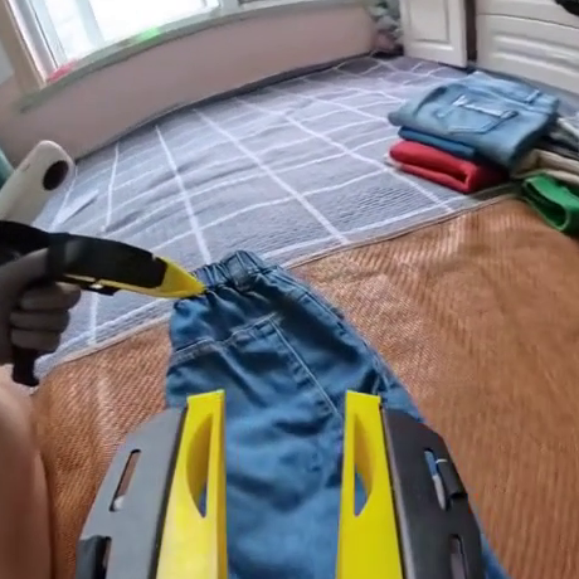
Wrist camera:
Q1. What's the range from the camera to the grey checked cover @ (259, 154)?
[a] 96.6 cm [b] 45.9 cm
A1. [a]

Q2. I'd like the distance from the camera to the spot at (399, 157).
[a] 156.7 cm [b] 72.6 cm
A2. [b]

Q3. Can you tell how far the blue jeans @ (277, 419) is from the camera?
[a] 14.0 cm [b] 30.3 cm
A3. [b]

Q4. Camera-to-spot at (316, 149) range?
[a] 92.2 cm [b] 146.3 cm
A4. [a]

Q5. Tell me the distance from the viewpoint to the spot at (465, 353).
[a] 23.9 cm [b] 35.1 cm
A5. [b]

